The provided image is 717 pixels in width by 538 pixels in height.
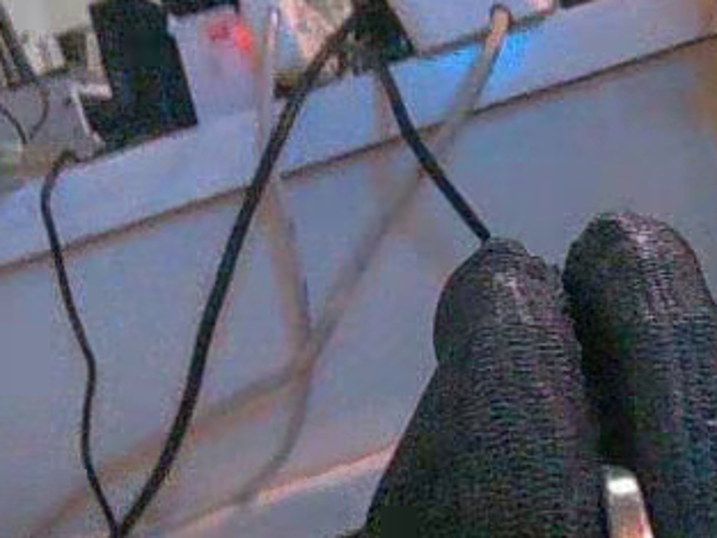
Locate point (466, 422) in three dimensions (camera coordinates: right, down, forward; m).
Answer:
(0.008, 0.011, 0.068)

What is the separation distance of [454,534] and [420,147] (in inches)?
14.32

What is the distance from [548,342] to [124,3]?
19.59 inches

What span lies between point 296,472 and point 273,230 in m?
0.137

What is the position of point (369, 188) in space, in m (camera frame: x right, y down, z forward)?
(0.007, -0.042, 0.481)

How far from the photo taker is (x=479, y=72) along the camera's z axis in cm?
44.8

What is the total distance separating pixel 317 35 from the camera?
0.487 meters

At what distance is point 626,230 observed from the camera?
3.62 inches

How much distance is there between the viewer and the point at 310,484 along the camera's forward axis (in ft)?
1.694

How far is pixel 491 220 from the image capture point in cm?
48.3

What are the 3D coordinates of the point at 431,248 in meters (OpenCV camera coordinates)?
(0.040, -0.011, 0.489)

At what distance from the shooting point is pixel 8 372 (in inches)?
19.57

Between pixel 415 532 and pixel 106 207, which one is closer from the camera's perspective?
pixel 415 532

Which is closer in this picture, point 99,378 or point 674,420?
point 674,420

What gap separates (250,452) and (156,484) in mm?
73

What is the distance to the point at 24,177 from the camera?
0.471 m

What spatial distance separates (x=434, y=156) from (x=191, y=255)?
0.133 meters

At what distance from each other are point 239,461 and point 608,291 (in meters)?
0.452

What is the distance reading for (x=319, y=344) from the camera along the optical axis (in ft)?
1.640

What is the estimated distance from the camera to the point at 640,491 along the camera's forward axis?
6.3 cm

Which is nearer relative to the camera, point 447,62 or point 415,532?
point 415,532
